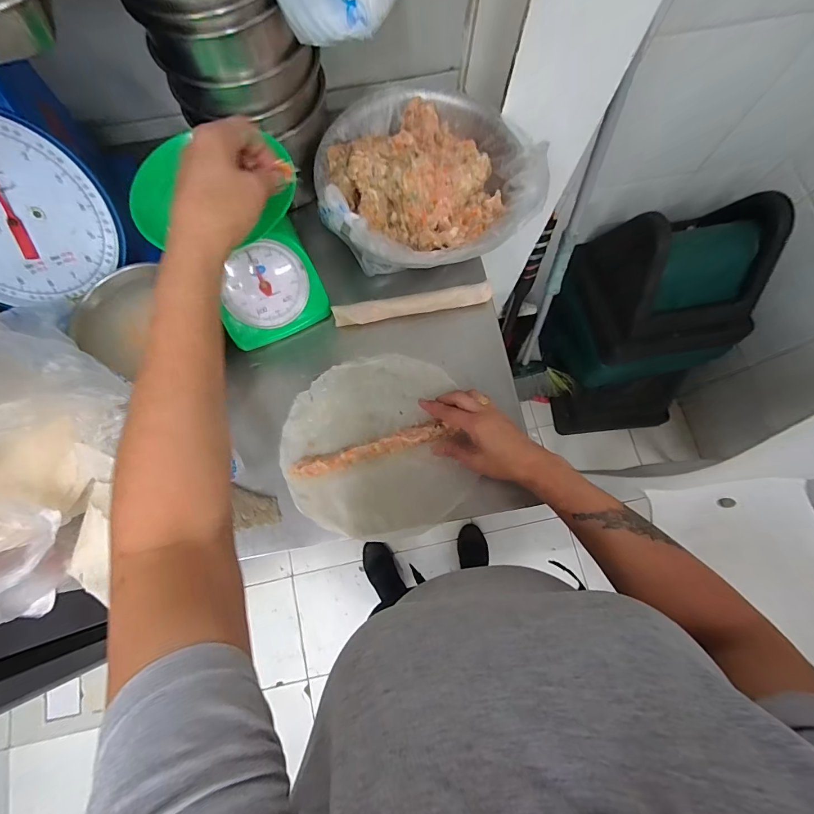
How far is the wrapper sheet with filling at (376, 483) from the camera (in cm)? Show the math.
Opposite edges: (283, 477), (479, 477)
Real size ≈ 24.0 cm
Size in the image = 479 - 283 = 196 px
Focal length ≈ 390 px
Depth = focal length × real size / size in the image = 390 × 24.0 / 196 = 47.8 cm
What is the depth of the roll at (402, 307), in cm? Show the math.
Opposite edges: (333, 318), (491, 292)
Real size ≈ 21.1 cm
Size in the image = √((491 - 333)² + (318 - 292)²) = 160 px
Depth = focal length × real size / size in the image = 390 × 21.1 / 160 = 51.4 cm
